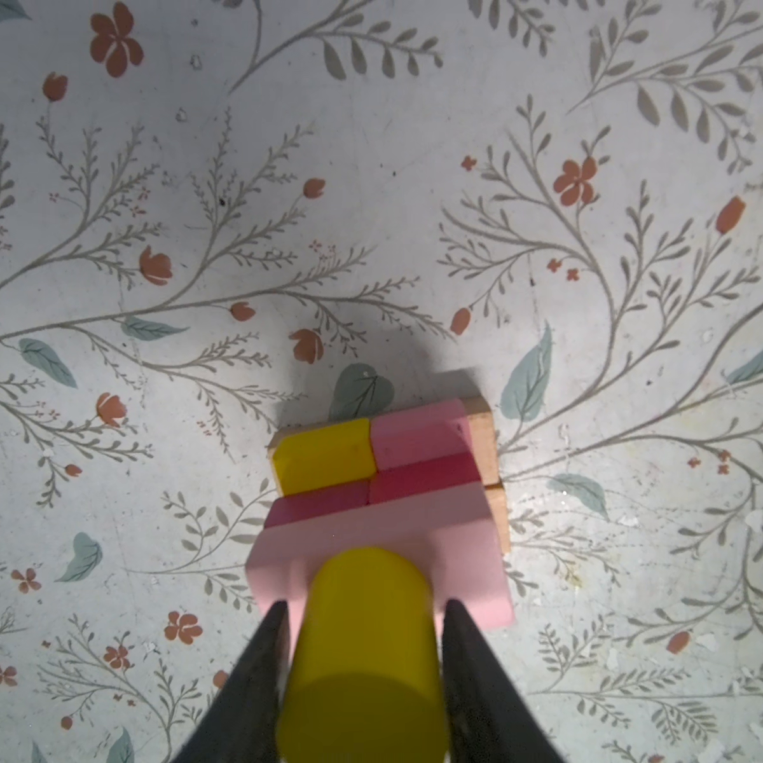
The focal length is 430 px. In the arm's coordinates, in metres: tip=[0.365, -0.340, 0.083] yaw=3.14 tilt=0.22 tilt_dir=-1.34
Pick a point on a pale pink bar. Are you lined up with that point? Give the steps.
Pale pink bar: at (390, 521)
Where the gripper would land: (360, 630)
Error right in the picture: about 0.006 m
Error up in the picture: about 0.018 m
Picture right, in the arm's axes = (cos(yaw), sin(yaw)) = (cos(3.14), sin(3.14)) = (-1.000, 0.002)
Picture up, in the arm's axes = (-sin(yaw), cos(yaw)) = (-0.002, -1.000)
Move = error right * picture right + error up * picture up = 0.006 * (-1.000, 0.002) + 0.018 * (-0.002, -1.000) = (-0.006, -0.018) m
Target = tip + move = (0.365, -0.340) + (-0.006, -0.018) = (0.359, -0.358) m
Length of the move = sqrt((-0.006)^2 + (-0.018)^2) = 0.019 m
Lined up (within 0.02 m)? 0.019 < 0.02, so yes
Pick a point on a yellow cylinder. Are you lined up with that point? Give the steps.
Yellow cylinder: at (364, 653)
Where the gripper would land: (360, 630)
Error right in the picture: about 0.002 m
Error up in the picture: about 0.014 m, ignoring height (the point only appears below the landing spot because of the viewpoint)
Picture right, in the arm's axes = (cos(yaw), sin(yaw)) = (cos(3.14), sin(3.14)) = (-1.000, 0.002)
Picture up, in the arm's axes = (-sin(yaw), cos(yaw)) = (-0.002, -1.000)
Move = error right * picture right + error up * picture up = 0.002 * (-1.000, 0.002) + 0.014 * (-0.002, -1.000) = (-0.002, -0.014) m
Target = tip + move = (0.365, -0.340) + (-0.002, -0.014) = (0.363, -0.354) m
Length of the move = sqrt((-0.002)^2 + (-0.014)^2) = 0.014 m
Lined up (within 0.02 m)? 0.014 < 0.02, so yes
